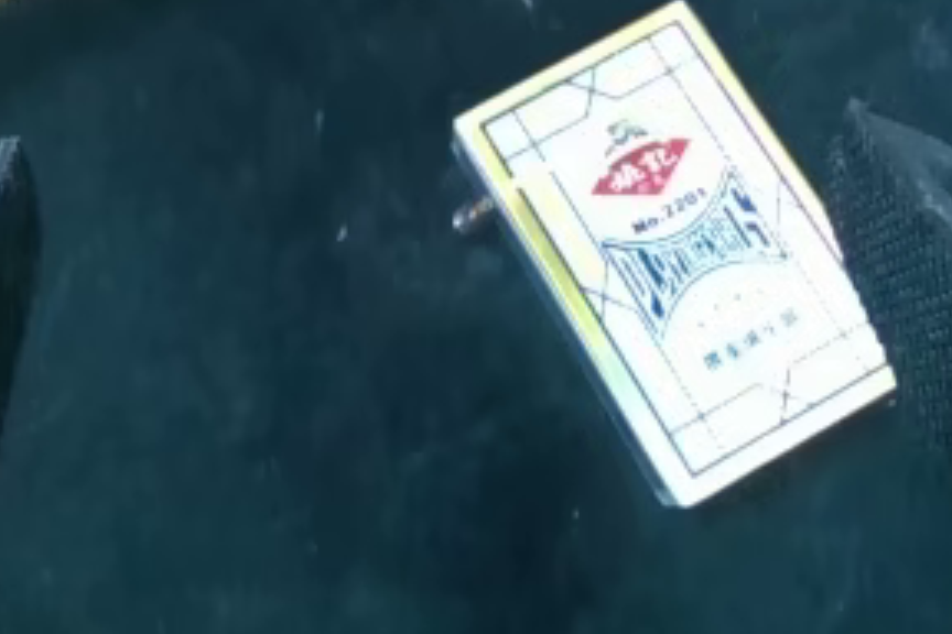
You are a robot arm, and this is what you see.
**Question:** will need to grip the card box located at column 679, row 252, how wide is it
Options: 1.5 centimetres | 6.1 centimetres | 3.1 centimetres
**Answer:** 6.1 centimetres

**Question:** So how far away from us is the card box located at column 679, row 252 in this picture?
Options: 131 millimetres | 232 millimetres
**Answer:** 232 millimetres

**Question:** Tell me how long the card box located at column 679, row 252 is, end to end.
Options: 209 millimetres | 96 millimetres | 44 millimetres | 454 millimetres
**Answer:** 96 millimetres

